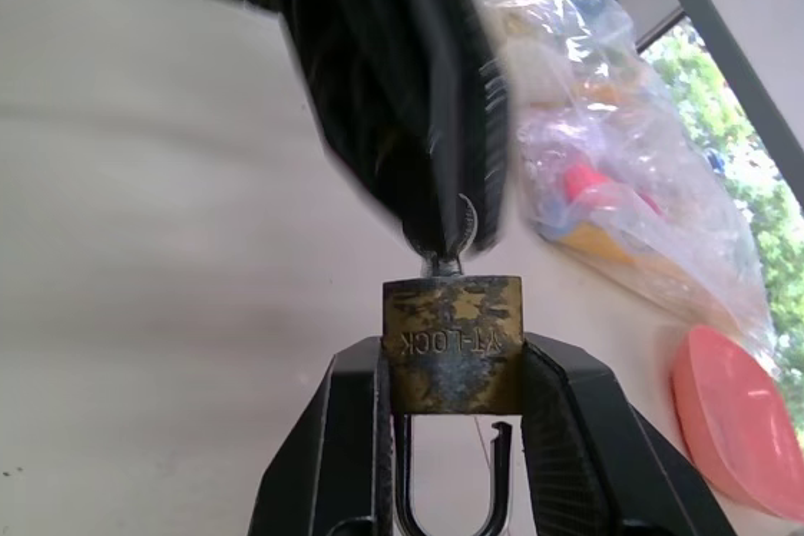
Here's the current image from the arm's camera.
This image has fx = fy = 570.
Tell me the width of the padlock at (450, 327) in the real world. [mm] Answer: ~23 mm
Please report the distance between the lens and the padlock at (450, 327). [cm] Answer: ~9.4 cm
